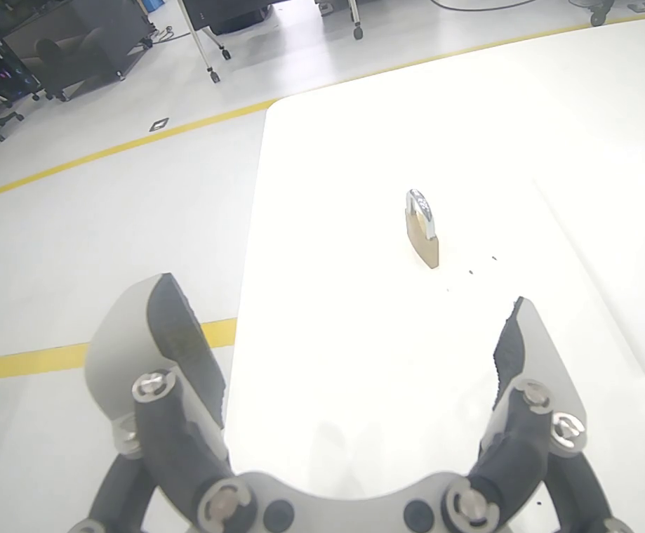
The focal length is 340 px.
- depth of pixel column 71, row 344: 1.4m
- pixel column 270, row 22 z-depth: 3.0m
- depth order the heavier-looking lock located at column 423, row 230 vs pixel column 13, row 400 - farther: pixel column 13, row 400
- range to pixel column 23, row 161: 2.8m
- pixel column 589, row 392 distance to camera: 0.2m
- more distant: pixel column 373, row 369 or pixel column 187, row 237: pixel column 187, row 237
